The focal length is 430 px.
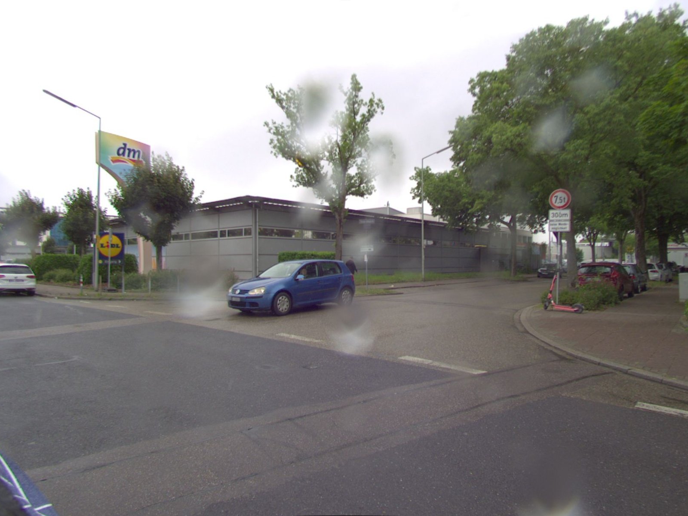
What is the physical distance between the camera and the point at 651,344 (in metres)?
7.32

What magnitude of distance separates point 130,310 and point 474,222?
104ft

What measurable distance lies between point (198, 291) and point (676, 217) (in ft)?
127

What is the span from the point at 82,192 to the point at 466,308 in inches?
1127

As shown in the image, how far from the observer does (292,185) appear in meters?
21.1

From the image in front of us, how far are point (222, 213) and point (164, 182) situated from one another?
22.5ft

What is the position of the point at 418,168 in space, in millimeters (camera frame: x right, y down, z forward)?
(6575, -7658, 37711)

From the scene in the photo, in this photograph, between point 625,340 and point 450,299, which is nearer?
point 625,340

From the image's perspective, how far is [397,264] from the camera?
36957 mm

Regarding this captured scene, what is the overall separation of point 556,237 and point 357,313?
42.0 metres

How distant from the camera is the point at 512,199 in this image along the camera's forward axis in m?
29.3

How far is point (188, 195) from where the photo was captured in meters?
23.0

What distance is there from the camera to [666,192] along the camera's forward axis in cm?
3484

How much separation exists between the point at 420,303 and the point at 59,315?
34.5 feet

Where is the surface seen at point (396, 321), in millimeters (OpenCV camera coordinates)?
(1246, 1461, 10121)

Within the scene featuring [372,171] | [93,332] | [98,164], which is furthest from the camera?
[98,164]

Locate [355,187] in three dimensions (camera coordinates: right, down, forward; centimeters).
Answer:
(53, -317, 1985)

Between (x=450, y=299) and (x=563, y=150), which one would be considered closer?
(x=563, y=150)

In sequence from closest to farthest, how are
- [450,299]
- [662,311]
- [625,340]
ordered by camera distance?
1. [625,340]
2. [662,311]
3. [450,299]

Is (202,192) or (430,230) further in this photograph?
(430,230)

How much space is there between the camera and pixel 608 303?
13.3 m

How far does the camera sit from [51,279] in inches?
1198

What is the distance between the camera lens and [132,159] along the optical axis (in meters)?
24.9
